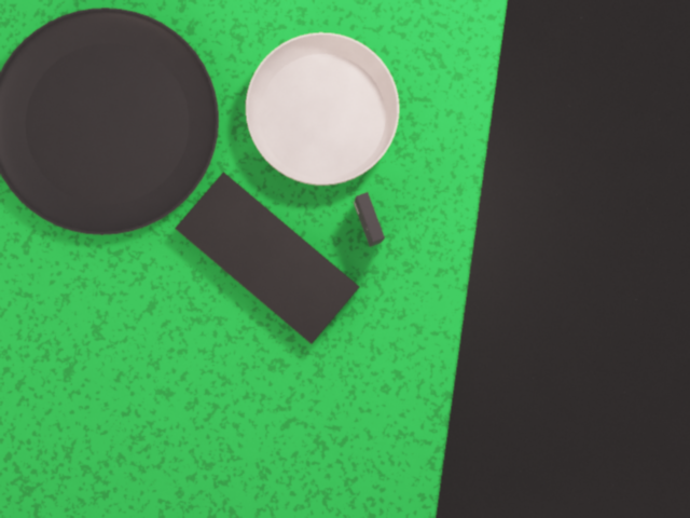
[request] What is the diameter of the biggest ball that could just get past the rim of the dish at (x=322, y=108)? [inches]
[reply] 5.3 inches
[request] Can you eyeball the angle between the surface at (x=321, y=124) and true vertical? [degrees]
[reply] 90 degrees
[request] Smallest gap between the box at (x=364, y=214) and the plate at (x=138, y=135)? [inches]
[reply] 5.4 inches
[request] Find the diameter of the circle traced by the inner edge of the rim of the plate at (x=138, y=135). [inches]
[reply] 8.1 inches
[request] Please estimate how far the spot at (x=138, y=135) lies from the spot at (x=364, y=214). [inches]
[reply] 9.0 inches
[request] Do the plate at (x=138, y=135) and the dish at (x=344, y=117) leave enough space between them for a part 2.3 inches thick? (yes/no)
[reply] no
